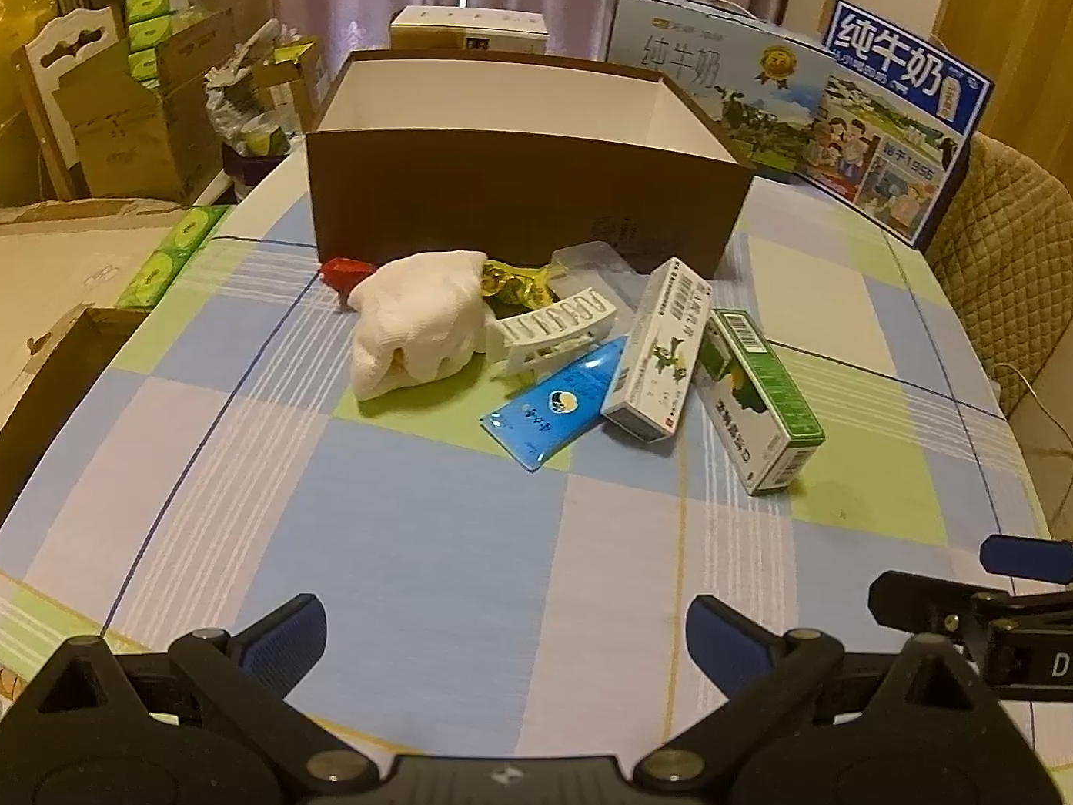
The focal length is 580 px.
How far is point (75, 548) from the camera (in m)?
0.26
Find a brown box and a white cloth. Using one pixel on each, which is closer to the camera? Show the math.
Brown box: pixel (515, 158), depth ≈ 36.5 cm
White cloth: pixel (421, 311), depth ≈ 31.4 cm
Comparison: 31.4 < 36.5
Closer: white cloth
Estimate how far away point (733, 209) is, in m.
0.41
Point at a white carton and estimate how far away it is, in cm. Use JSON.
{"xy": [647, 394], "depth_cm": 32.9}
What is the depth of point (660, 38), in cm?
50.3
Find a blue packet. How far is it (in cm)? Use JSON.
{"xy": [553, 412], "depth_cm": 35.3}
